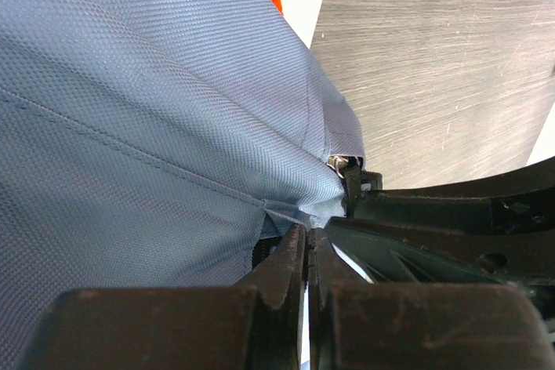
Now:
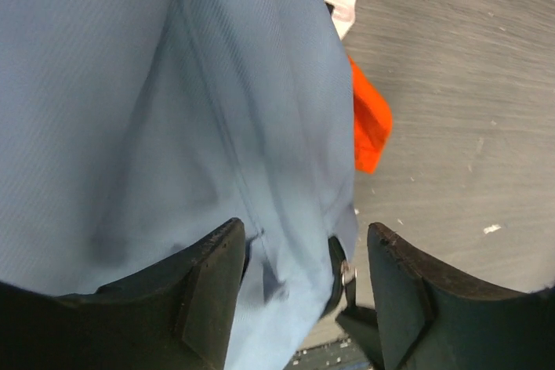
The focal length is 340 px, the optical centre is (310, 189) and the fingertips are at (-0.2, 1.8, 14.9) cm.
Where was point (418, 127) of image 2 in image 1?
[403, 132]
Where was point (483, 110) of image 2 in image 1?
[448, 100]
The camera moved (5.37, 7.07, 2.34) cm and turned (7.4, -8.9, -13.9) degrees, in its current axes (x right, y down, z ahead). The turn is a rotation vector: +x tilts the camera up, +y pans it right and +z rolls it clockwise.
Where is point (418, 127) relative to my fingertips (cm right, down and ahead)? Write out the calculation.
Match in image 1: (403, 132)
Lens distortion: small
With the camera's turn undone = (403, 132) rotated by (-7.4, 8.9, 13.9) degrees = (468, 206)
Disparity in y = 206 - 127 = 79 px
Pixels from centre = 206 - 189 = 17 px
Depth = (focal length * move down - pixels from centre * move ahead) / disparity = (340 * 7.07 - 17 * 2.34) / 79 = (2403.8 - 39.78) / 79 = 2364.02 / 79 = 29.9 cm
Right of the camera = (x - centre x) * depth / focal length = (418 - 310) * 29.9 / 340 = 9.5 cm
Down from the camera = (y - centre y) * depth / focal length = (127 - 189) * 29.9 / 340 = -5.5 cm
From the fingertips = (right, down, depth) - fingertips = (9.5, -5.5, 29.9) - (-0.2, 1.8, 14.9) = (9.7, -7.3, 15.0) cm
Between the fingers? no
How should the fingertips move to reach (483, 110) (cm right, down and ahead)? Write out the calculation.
Match in image 1: (448, 100)
Lens distortion: small
With the camera's turn undone = (448, 100) rotated by (-7.4, 8.9, 13.9) degrees = (524, 184)
Disparity in y = 184 - 110 = 74 px
Pixels from centre = 184 - 189 = -5 px
Depth = (focal length * move down - pixels from centre * move ahead) / disparity = (340 * 7.07 - (-5) * 2.34) / 74 = (2403.8 - (-11.7)) / 74 = 2415.5 / 74 = 32.6 cm
Right of the camera ≈ 16.8 cm
Down from the camera ≈ -7.6 cm
From the fingertips = (right, down, depth) - fingertips = (16.8, -7.6, 32.6) - (-0.2, 1.8, 14.9) = (17.0, -9.4, 17.7) cm
Between the fingers? no
